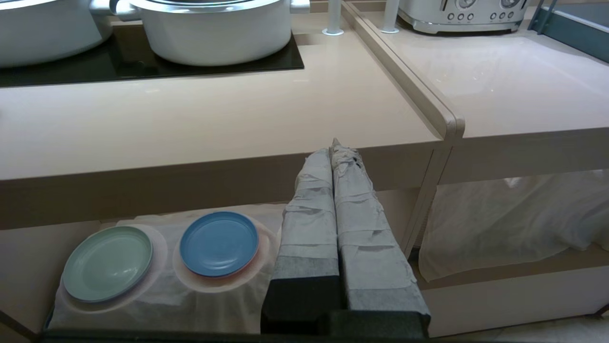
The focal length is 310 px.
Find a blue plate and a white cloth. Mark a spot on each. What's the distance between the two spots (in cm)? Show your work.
Blue plate: at (219, 243), depth ≈ 77.5 cm
White cloth: at (504, 222), depth ≈ 77.4 cm
Offset across the image ≈ 73.2 cm
Depth offset = 77.5 - 77.4 = 0.1 cm
Distance = √(offset across the image² + depth offset²) = √(73.2² + 0.1²) = 73.2 cm
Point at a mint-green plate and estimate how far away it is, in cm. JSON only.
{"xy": [108, 261], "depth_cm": 74.2}
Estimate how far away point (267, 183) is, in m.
0.430
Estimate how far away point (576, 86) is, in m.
0.550
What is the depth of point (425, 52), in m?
0.682
